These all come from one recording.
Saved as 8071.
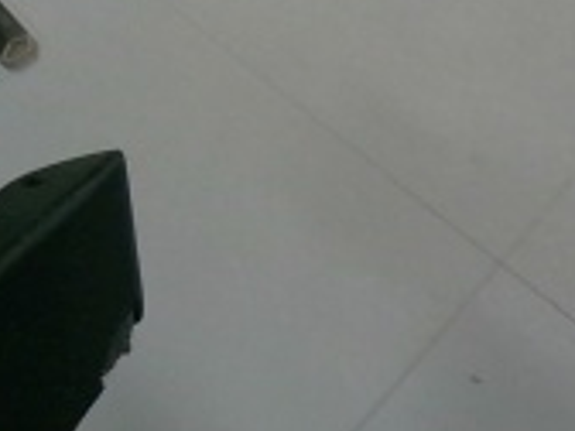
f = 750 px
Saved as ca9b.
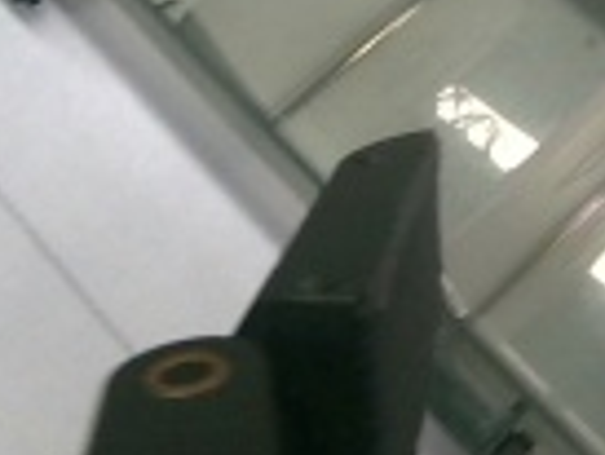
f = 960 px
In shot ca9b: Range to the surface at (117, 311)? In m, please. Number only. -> 0.171
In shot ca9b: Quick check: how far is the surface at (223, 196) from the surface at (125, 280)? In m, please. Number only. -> 0.021
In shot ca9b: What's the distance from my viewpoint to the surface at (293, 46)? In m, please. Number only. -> 0.155
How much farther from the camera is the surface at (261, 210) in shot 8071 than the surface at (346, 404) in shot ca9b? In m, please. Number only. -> 0.140
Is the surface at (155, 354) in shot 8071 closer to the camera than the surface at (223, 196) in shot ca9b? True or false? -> false
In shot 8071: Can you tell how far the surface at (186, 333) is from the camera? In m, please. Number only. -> 0.206
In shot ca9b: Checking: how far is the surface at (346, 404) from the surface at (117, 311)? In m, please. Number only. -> 0.103
